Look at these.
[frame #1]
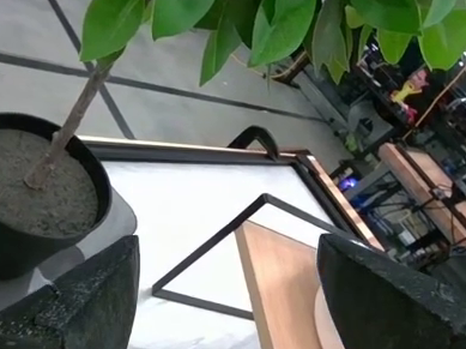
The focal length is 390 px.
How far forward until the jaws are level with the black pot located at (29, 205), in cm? Approx. 16.7 cm.
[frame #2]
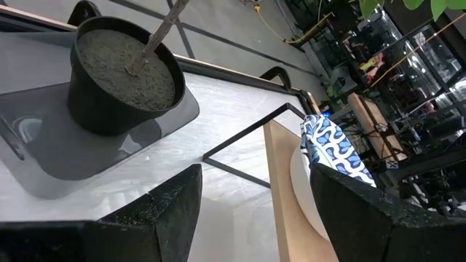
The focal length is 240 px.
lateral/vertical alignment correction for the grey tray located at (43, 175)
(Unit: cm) Move the gripper 16.2 cm to the left and 3.9 cm down.
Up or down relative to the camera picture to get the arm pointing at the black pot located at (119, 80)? Up, toward the black pot located at (119, 80).
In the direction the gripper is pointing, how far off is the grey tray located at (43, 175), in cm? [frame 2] Around 6.5 cm forward.
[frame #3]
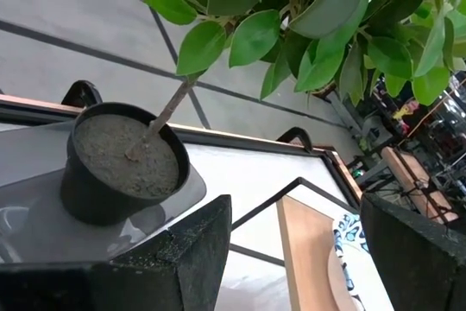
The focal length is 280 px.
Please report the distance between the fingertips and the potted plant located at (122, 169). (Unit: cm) roughly 23.1 cm
